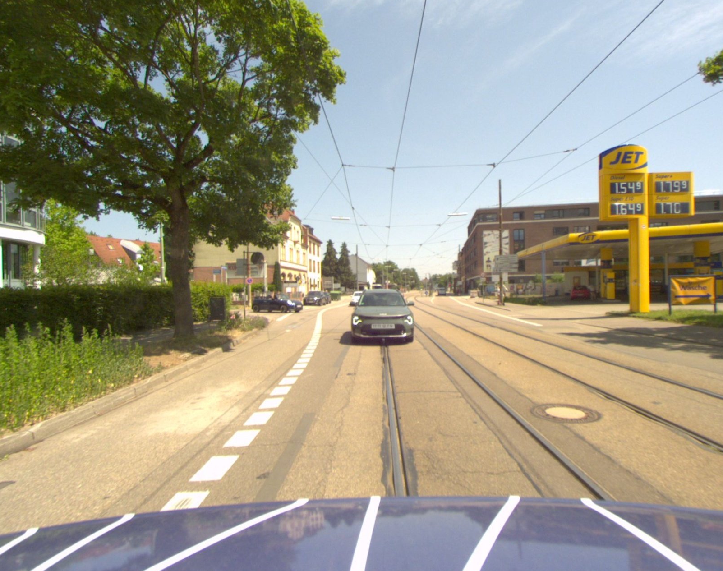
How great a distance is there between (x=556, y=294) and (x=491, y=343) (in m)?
42.8

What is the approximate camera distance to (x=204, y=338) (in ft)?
42.4

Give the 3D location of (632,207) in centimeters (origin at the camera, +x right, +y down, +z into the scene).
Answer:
(1263, -362, 1868)

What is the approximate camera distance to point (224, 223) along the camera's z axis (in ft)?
44.5

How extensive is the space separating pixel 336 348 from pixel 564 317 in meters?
15.1

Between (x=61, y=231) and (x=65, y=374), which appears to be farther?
(x=61, y=231)

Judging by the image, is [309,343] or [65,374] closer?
[65,374]

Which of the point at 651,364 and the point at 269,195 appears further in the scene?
the point at 269,195

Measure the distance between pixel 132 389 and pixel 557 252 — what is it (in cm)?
4102

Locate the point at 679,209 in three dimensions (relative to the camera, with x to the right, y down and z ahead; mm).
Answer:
(14680, -3462, 18433)

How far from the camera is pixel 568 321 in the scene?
63.0 feet

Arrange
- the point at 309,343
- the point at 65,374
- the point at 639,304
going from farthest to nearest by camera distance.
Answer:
the point at 639,304 > the point at 309,343 > the point at 65,374

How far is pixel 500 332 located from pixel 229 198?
10.5 meters

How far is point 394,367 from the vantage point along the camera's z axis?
28.3ft

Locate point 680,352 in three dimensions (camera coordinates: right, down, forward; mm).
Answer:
(7947, 1673, 9886)

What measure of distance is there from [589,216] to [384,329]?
78.4m

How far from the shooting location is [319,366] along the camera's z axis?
9111mm

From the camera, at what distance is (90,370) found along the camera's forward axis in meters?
6.85

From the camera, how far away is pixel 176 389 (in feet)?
25.3

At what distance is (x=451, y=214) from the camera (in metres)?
36.6

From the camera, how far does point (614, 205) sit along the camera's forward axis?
61.6 ft

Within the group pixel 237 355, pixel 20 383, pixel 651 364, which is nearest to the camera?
pixel 20 383

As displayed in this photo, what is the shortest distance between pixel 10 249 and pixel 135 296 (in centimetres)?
1016
